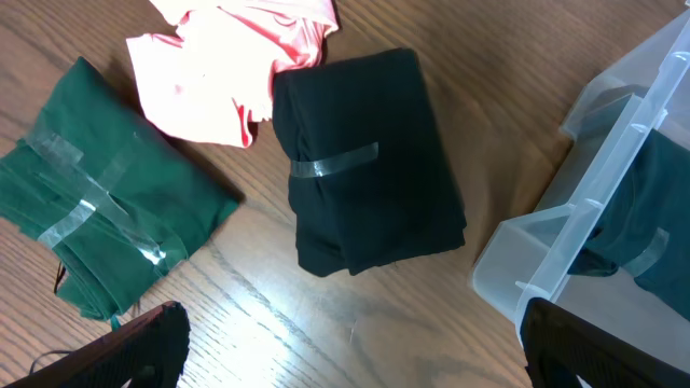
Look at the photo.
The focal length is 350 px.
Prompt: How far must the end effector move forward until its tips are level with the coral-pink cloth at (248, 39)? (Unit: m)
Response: 0.233 meters ahead.

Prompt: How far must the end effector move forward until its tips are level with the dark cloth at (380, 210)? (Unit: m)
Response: 0.167 meters ahead.

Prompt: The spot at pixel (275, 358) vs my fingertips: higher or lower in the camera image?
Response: In the camera image, the spot at pixel (275, 358) appears lower than the fingertips.

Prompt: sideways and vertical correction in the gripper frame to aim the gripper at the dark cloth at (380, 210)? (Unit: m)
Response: To line the gripper up with the dark cloth at (380, 210) in its own frame, it should move 0.025 meters right and 0.058 meters down.

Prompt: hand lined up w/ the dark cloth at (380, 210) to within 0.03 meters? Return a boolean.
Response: false

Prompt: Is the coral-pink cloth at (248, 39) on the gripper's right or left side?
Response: The coral-pink cloth at (248, 39)? left.

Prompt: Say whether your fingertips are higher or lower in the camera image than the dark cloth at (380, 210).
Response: In the camera image, the fingertips appear lower than the dark cloth at (380, 210).

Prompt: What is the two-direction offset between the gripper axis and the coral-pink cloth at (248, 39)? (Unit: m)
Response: The gripper should go 0.079 meters left and 0.061 meters up.

